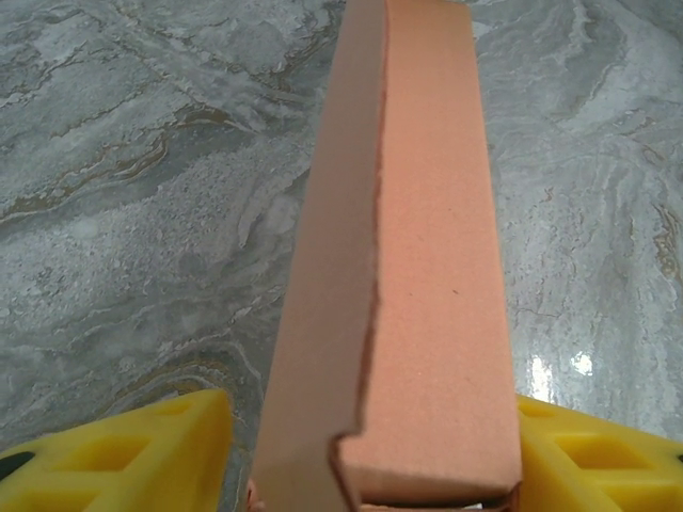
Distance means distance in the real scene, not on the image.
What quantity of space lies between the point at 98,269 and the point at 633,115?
34.1 cm

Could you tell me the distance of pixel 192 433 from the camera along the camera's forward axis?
0.241 feet

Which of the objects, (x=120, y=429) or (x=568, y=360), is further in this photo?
(x=568, y=360)

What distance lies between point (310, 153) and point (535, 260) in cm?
13.4

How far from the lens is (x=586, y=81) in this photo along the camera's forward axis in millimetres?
303

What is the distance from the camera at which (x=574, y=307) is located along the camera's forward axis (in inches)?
7.82

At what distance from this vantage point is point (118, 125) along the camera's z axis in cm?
23.6

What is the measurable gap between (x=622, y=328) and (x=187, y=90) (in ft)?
0.898

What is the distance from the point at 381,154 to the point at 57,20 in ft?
1.035

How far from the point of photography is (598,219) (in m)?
0.231

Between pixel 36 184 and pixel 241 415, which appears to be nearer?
pixel 241 415

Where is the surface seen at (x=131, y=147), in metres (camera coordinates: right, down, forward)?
(-0.118, -0.060, 0.227)

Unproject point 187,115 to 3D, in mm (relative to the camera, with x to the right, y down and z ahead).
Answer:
(-94, -83, 245)

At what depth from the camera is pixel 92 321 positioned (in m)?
0.173

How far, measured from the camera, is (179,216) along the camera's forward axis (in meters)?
0.206

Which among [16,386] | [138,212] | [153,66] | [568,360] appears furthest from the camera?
[153,66]

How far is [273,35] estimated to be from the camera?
297mm
